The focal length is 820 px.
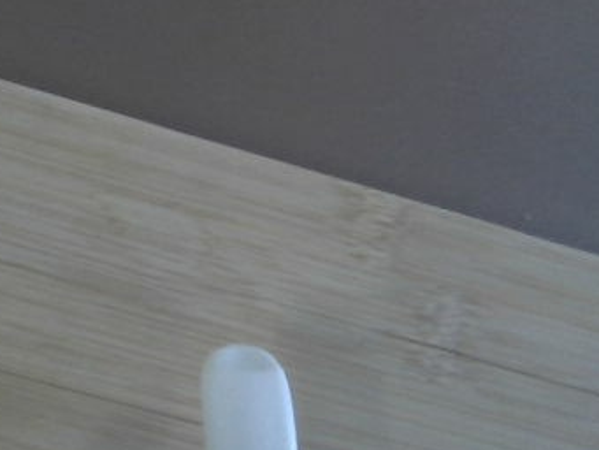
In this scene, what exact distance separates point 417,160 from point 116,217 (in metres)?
0.085

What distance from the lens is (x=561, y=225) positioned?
0.235m

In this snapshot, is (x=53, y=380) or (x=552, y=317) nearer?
(x=53, y=380)

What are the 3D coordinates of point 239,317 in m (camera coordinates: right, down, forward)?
(-0.014, 0.022, 0.193)

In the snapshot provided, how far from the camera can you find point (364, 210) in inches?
8.18

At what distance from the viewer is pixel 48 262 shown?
0.184m

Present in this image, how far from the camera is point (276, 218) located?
201 mm

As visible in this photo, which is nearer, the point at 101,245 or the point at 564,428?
the point at 101,245

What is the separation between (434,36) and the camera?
0.779ft

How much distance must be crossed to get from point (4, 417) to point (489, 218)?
0.440 feet

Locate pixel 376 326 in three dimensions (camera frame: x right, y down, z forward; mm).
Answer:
(18, 24, 202)

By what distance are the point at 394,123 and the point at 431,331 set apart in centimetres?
5.8

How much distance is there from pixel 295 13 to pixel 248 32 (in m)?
0.015

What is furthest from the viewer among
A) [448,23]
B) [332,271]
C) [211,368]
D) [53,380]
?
[448,23]

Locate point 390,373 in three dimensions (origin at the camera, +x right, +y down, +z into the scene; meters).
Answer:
(0.021, 0.035, 0.201)

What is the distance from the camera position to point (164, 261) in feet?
0.626

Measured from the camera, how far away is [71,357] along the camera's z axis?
0.594 feet

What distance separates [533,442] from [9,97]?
150 millimetres

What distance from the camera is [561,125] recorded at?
0.242 m

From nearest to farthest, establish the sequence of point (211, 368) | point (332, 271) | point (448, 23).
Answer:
point (211, 368), point (332, 271), point (448, 23)

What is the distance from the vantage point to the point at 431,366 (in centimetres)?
20.4

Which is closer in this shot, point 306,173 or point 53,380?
point 53,380

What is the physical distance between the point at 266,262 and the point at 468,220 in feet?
0.180
